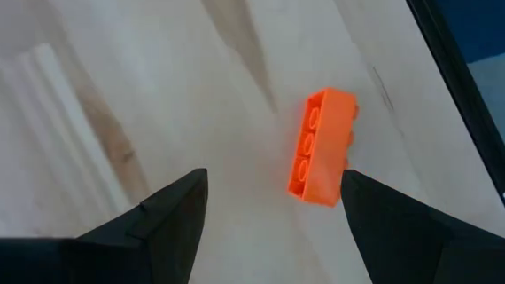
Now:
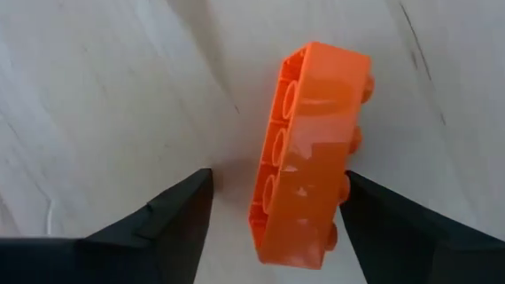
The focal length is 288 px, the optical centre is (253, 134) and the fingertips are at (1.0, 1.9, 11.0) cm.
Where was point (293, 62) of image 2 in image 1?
[316, 98]
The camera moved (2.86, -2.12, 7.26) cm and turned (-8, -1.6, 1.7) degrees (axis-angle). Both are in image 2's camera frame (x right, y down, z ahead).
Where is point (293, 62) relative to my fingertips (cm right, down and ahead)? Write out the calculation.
Match in image 1: (316, 98)
Lens distortion: small
Without the rotation = (316, 98) rotated by (8, 1.6, -1.7) degrees = (325, 54)
Shift in x = 325 − 293 = 32 px
Pixels from centre = 325 − 253 = 72 px
Depth = (focal length × move right − pixels from centre × move ahead) / shift = (288 × 2.86 − 72 × 7.26) / 32 = (823.68 − 522.72) / 32 = 300.96 / 32 = 9.4 cm
Right of the camera = (x − centre x) × depth / focal length = (293 − 253) × 9.4 / 288 = 1.3 cm
Down from the camera = (y − centre y) × depth / focal length = (62 − 134) × 9.4 / 288 = -2.4 cm
Offset = (right, down, depth) − fingertips = (1.3, -2.4, 9.4) − (1.0, 1.9, 11.0) = (0.3, -4.3, -1.6) cm
Would closing now pinch that exact spot? no
